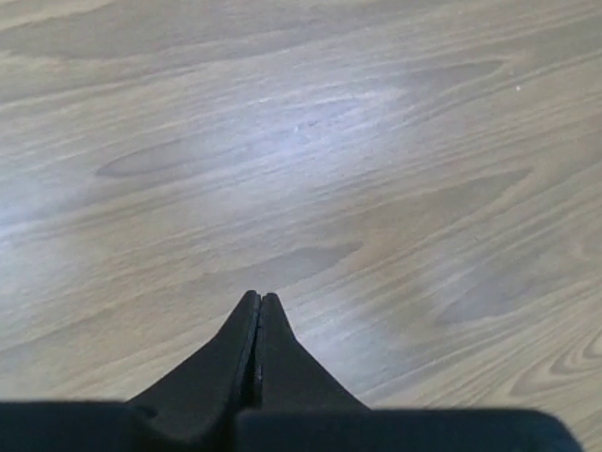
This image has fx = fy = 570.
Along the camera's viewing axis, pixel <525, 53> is 14.9 inches out.
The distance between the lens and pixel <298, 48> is 12.7 inches.
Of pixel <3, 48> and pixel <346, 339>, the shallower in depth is pixel <3, 48>.
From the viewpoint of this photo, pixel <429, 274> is 13.9 inches away.
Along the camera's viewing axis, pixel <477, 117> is 14.4 inches out.
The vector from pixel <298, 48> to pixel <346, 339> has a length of 6.6 inches.
